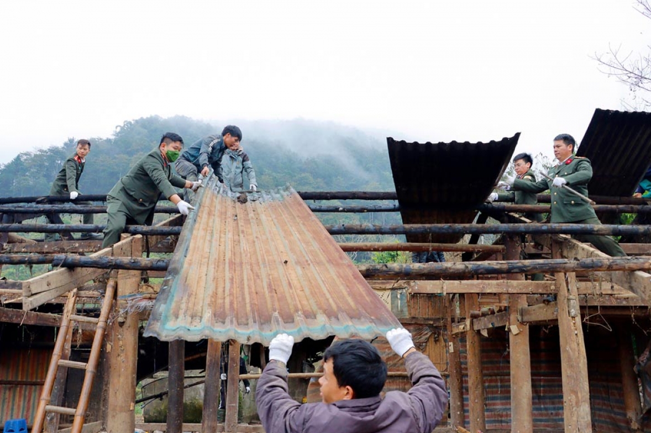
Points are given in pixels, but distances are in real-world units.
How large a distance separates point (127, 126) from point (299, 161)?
24576 mm

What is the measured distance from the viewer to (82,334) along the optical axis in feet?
29.7

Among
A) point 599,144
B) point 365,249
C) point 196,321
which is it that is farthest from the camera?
point 599,144

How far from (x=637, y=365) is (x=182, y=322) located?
26.5 ft

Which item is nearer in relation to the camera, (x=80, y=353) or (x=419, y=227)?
(x=419, y=227)

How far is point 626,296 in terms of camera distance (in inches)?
208

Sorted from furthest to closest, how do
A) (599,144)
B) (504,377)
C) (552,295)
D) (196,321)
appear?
(504,377) → (599,144) → (552,295) → (196,321)

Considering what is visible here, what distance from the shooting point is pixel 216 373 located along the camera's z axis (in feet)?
21.3

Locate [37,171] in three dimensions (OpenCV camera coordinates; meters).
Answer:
(-27.44, -4.28, 49.51)

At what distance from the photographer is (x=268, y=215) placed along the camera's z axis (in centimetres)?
485

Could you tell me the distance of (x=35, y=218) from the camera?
881cm

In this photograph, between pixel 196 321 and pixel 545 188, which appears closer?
pixel 196 321

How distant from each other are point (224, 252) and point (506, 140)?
133 inches

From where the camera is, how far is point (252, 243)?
12.9 ft

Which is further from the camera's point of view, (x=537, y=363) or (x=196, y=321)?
(x=537, y=363)

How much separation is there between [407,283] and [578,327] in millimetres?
1684

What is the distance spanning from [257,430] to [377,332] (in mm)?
6362

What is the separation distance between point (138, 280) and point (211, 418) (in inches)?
98.5

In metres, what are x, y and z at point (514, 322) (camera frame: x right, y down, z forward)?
(2.02, 1.13, 5.55)

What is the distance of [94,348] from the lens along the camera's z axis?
3987mm

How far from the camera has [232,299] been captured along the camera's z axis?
117 inches

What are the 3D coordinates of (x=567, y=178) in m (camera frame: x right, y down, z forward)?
(2.78, -0.44, 5.97)

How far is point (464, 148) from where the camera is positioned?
18.8 feet
